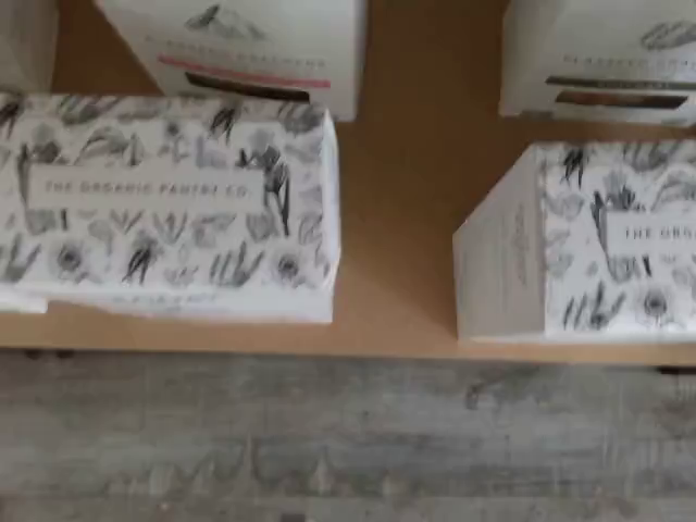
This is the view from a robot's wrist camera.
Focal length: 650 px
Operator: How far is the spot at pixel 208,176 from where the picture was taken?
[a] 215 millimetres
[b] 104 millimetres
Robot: [a] 215 millimetres
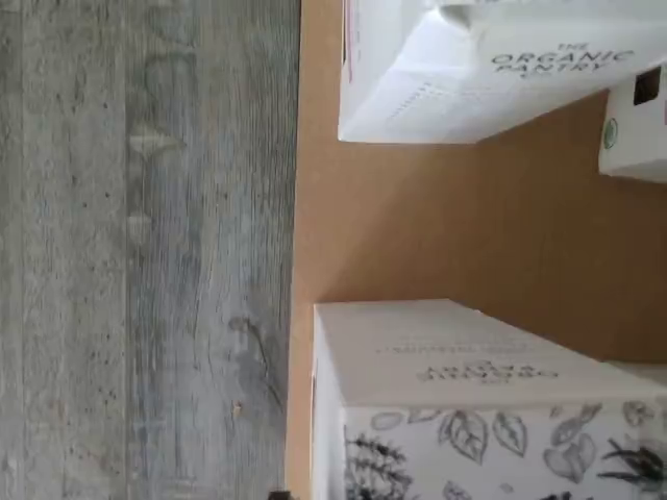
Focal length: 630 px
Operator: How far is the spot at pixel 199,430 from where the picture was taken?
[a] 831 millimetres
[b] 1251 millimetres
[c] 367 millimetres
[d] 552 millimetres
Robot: [c] 367 millimetres
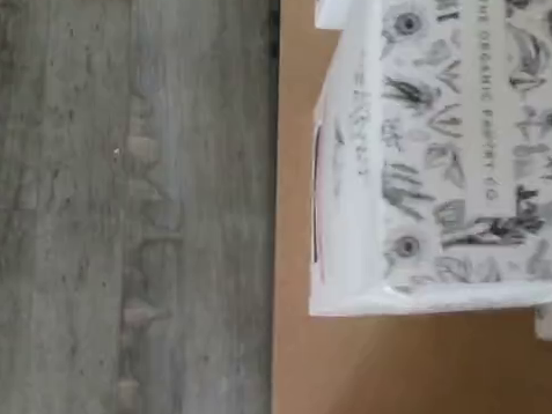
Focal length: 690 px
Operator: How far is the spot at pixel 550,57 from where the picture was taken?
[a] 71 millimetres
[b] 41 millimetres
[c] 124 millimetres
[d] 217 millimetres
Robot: [d] 217 millimetres
